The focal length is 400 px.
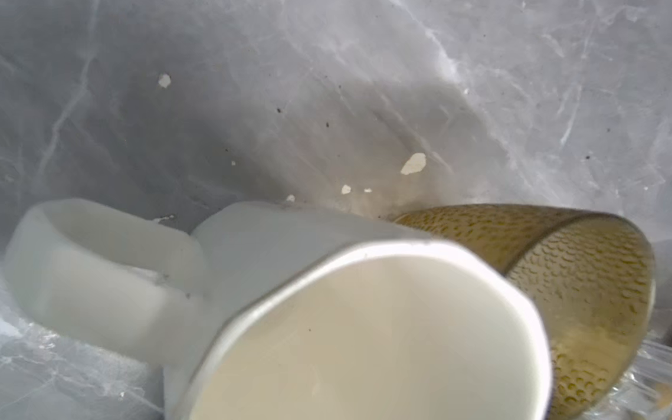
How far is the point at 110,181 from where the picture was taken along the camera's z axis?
0.14m

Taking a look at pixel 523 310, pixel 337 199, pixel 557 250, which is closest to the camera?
pixel 523 310

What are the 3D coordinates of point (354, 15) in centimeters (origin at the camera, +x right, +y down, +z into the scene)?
(0.5, -7.3, 18.0)

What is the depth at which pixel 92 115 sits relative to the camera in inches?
5.40

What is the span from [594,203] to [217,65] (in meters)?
0.22

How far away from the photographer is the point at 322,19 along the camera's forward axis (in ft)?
0.57

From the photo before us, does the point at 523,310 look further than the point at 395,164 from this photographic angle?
No

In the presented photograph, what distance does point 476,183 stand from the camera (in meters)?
0.22

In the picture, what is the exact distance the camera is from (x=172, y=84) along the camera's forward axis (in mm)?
149

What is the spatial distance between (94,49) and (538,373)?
161 millimetres

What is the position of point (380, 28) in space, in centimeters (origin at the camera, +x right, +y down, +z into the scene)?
(1.5, -6.9, 18.6)

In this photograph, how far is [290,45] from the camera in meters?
0.17

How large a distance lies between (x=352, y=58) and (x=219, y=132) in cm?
6.3

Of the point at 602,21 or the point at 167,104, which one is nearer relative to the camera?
the point at 167,104

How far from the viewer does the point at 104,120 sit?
0.14 meters

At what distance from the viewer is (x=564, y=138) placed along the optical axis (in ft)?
0.80
